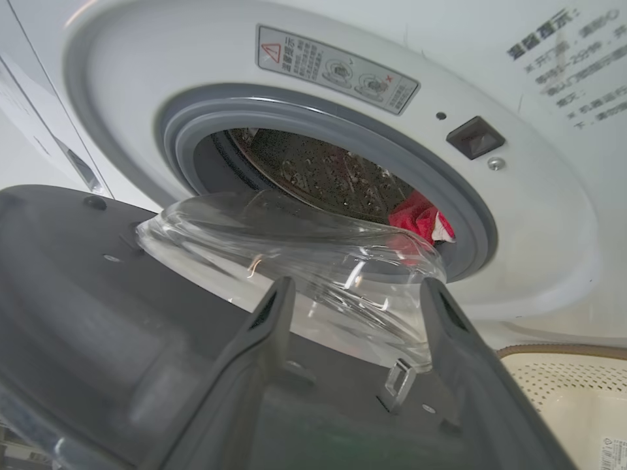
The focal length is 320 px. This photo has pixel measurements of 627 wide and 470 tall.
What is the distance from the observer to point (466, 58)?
112 mm

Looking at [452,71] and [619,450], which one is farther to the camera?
[619,450]

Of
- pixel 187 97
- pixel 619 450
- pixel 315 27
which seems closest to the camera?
pixel 315 27

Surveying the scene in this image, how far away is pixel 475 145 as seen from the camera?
6.64 inches

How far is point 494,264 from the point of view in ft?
0.92

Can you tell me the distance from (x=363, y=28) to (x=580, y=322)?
32.8cm

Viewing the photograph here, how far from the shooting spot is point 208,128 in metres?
0.26

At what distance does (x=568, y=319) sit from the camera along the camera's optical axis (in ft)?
0.91

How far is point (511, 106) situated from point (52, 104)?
35.2 cm

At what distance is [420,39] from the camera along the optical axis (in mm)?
114

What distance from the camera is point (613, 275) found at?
18.7 cm

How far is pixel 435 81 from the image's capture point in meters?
0.15

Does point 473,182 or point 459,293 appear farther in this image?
point 459,293

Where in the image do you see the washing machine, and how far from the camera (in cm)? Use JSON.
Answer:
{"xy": [550, 216], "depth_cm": 19.0}

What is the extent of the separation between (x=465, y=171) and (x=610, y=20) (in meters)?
0.11

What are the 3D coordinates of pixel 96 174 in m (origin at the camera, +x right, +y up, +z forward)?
(-0.276, 0.076, 0.438)

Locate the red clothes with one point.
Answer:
(417,219)

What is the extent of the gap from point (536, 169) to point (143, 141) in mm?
331

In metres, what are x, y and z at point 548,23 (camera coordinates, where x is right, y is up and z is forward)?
(0.071, 0.065, 0.092)
